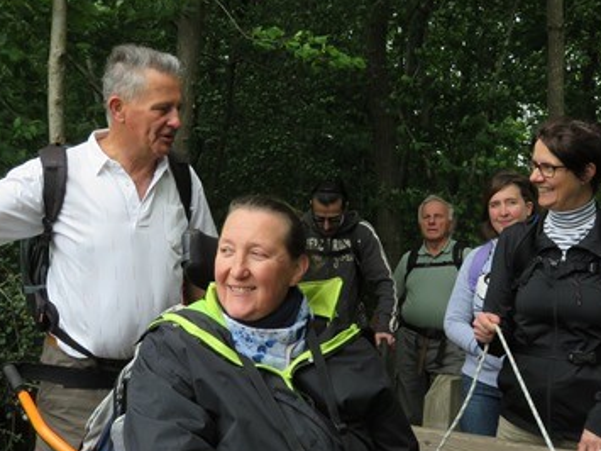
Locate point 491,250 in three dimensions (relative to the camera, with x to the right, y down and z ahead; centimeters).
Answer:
(90, 12, 421)

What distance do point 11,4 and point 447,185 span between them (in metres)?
5.50

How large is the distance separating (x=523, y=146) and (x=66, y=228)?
6886 mm

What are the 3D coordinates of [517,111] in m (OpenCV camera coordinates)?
(2.55, -1.34, 10.54)

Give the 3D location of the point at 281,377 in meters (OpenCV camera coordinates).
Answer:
(-0.05, 0.42, 2.47)

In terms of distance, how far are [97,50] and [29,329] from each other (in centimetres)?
204

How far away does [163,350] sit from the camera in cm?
244

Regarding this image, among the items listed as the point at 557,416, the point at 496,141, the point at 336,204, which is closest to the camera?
the point at 557,416

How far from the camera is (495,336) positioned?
3.37 metres

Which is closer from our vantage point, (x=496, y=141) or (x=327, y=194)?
(x=327, y=194)

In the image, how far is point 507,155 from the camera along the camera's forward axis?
8.88m

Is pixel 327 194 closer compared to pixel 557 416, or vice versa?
pixel 557 416

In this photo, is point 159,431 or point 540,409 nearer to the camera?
point 159,431

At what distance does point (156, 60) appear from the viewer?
3419mm

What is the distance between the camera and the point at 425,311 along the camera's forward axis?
6.08 m

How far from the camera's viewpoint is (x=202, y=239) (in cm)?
301

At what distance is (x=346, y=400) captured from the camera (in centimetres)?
252

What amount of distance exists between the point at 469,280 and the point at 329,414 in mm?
1942

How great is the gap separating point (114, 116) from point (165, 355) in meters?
1.31

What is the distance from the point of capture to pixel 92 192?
10.9 feet

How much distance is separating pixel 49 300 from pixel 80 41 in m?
3.04

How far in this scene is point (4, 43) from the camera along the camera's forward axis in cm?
533

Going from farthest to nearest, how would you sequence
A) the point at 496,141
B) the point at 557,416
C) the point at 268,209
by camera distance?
the point at 496,141 > the point at 557,416 > the point at 268,209
